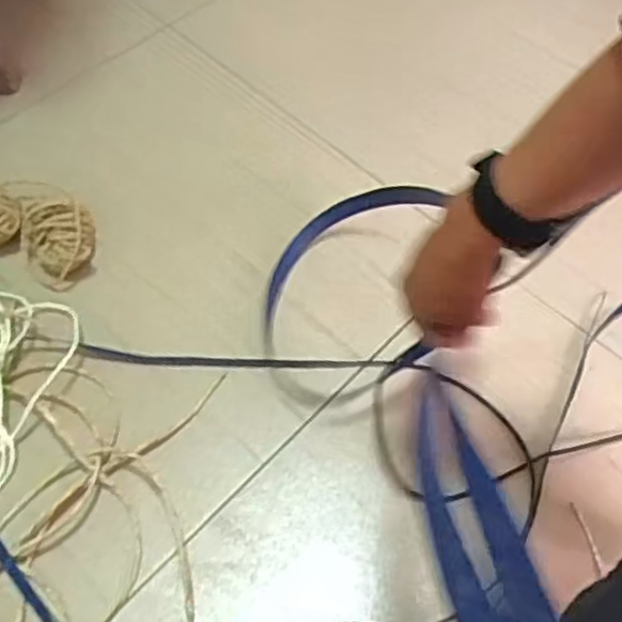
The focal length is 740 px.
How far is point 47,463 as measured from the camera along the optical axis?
2.646 feet

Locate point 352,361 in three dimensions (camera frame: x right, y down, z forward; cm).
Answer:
(4.7, 5.7, 84.4)

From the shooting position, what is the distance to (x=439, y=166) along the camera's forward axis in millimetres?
1003

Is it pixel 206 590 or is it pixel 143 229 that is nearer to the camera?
pixel 206 590

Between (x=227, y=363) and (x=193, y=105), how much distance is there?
1.298 feet

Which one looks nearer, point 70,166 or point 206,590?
point 206,590

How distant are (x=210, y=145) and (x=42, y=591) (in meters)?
0.565

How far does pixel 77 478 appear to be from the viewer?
764 mm

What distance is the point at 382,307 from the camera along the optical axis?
2.850ft

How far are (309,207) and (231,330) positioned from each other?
0.656ft

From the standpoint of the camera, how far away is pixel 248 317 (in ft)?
2.857

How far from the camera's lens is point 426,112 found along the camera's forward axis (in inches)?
40.70

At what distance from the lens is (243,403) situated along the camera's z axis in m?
0.818

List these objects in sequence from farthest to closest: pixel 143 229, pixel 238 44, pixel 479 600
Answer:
pixel 238 44
pixel 143 229
pixel 479 600

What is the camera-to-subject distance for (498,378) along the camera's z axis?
0.832m

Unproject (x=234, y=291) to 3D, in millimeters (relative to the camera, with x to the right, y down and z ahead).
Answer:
(-92, -25, 890)

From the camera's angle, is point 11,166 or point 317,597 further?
point 11,166

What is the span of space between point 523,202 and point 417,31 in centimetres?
90.4

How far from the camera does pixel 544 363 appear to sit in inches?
33.43

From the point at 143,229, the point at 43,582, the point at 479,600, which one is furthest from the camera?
the point at 143,229

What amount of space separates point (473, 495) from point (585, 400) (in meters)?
0.443

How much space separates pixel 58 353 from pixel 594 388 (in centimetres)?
60.1

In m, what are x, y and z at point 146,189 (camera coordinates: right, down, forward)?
(-0.212, -0.158, 0.950)
